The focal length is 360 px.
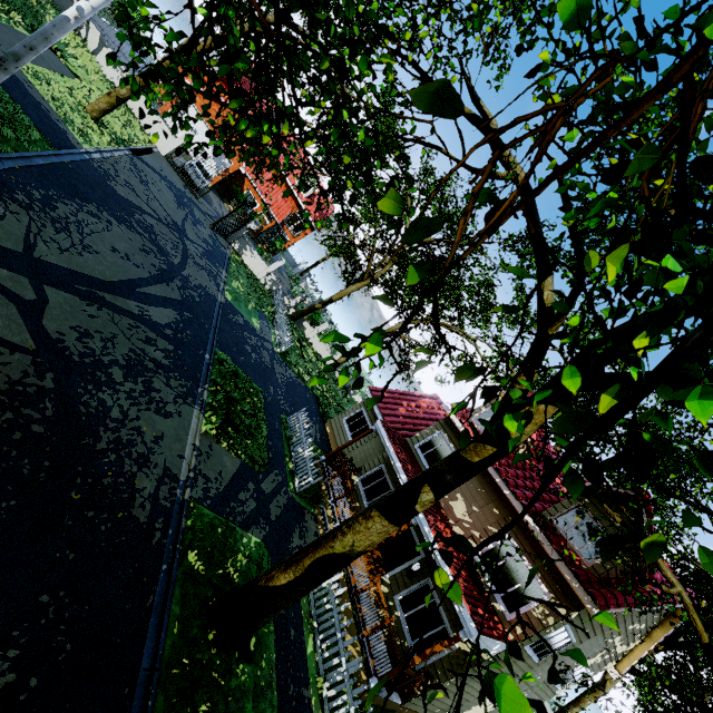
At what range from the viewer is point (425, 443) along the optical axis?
51.7 feet

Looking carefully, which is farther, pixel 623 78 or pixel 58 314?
pixel 58 314

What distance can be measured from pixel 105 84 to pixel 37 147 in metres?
12.8

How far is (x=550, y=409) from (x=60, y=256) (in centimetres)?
1117

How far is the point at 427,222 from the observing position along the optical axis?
1354 mm

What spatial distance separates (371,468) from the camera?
52.8 feet

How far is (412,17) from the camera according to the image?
7.57m

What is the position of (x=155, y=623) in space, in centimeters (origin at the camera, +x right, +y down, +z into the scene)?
(-314, 416, 556)

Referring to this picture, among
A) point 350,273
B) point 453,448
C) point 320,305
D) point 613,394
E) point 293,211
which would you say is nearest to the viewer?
point 613,394

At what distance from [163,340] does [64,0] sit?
21.3 metres

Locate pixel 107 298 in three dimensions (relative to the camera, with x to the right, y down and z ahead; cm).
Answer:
(-627, -147, 898)

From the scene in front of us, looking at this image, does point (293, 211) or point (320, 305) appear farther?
point (293, 211)

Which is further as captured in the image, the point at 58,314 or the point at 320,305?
the point at 320,305

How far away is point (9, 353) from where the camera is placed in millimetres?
5785

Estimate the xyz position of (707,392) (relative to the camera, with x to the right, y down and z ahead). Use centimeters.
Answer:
(129, 13, 131)

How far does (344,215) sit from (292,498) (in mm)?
9647

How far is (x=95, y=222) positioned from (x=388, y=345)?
472 inches

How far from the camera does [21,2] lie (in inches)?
558

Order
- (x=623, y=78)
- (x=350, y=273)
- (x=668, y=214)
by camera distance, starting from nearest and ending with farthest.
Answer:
(x=623, y=78), (x=668, y=214), (x=350, y=273)

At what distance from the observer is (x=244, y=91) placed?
4168mm

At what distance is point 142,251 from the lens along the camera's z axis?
40.0ft

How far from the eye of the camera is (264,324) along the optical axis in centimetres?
2153

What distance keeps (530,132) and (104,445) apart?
777cm
